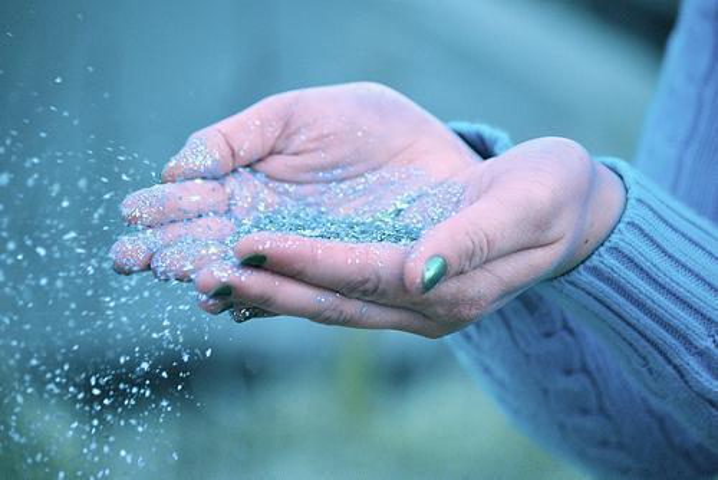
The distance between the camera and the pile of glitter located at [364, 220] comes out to 0.555 m.
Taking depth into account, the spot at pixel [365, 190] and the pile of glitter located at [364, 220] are 0.032 m apart.
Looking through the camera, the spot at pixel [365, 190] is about 0.584 m away.
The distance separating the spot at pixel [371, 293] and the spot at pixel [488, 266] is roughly 0.046 m.
